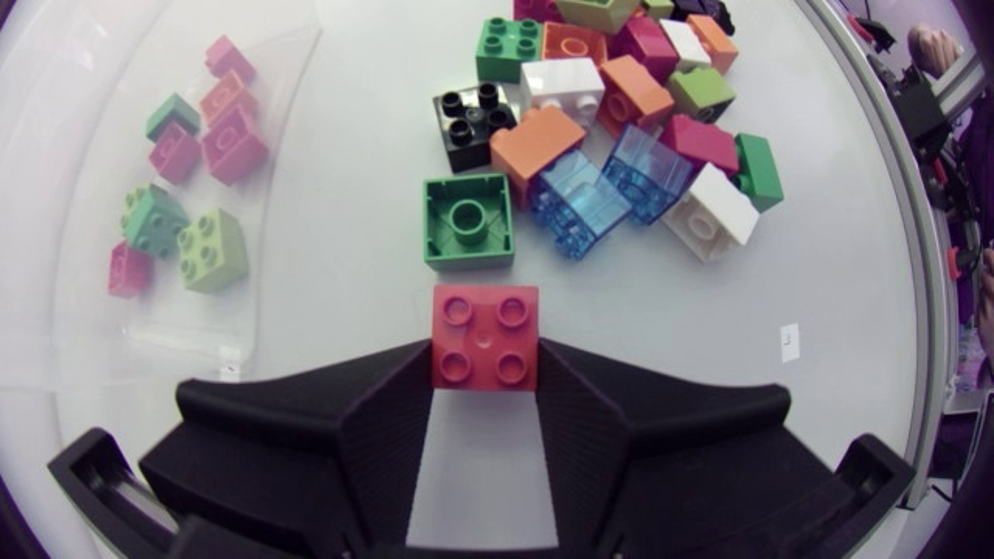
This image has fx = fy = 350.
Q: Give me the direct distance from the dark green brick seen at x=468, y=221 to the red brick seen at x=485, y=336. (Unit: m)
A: 0.047m
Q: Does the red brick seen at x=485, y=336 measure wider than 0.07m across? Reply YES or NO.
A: NO
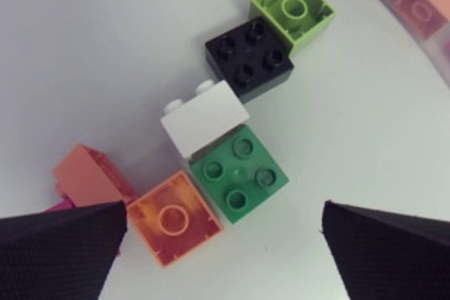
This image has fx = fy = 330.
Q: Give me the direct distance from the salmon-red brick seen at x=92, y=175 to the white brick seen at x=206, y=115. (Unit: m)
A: 0.053m
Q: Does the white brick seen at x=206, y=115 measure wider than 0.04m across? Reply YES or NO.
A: NO
